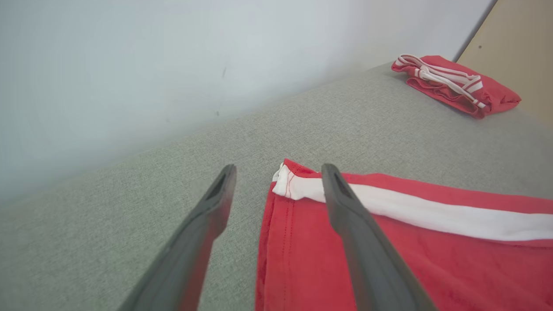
* **the point at (145,139) depth value (meters):** 0.401
* **more distant of the point at (216,51) / the point at (450,211):** point at (216,51)
* **closer: the point at (286,284) or the point at (345,65):** point at (286,284)
